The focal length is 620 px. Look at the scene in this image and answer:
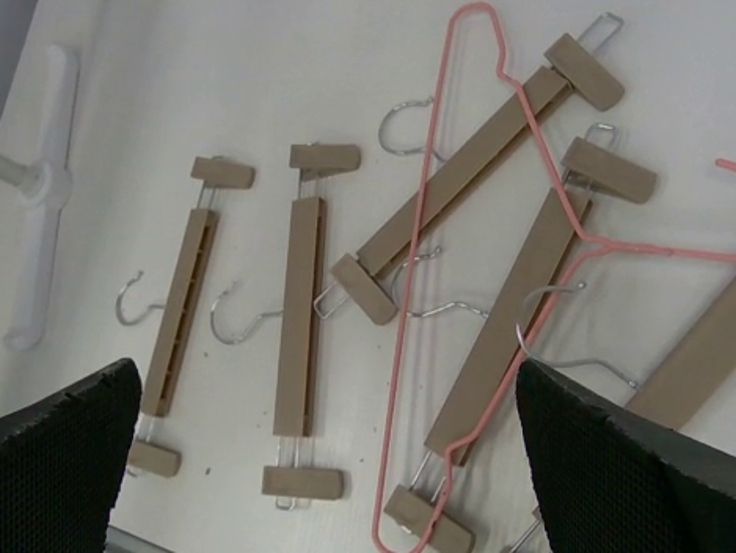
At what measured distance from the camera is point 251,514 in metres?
0.46

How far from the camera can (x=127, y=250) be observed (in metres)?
0.60

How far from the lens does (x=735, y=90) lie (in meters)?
0.38

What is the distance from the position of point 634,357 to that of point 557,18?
0.25m

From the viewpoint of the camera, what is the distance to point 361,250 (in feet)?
1.51

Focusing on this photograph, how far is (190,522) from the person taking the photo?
0.48 metres

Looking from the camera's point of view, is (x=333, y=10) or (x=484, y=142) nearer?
(x=484, y=142)

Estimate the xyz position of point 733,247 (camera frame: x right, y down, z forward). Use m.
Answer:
(0.209, -0.017, 0.359)

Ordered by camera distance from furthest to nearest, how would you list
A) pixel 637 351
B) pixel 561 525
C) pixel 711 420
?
pixel 637 351 → pixel 711 420 → pixel 561 525

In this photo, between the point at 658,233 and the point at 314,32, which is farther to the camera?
the point at 314,32

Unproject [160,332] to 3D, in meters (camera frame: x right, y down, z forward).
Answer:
(-0.184, 0.049, 0.538)

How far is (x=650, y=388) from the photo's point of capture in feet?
1.13

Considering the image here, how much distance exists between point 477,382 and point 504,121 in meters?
0.18

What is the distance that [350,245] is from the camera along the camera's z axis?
48.1 cm

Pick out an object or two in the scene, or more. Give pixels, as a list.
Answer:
- wooden hangers (305, 318)
- pink hanger (413, 236)

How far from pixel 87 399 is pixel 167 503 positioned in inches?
16.94

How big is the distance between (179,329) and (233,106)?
22.0 centimetres

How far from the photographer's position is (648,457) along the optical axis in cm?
8.9
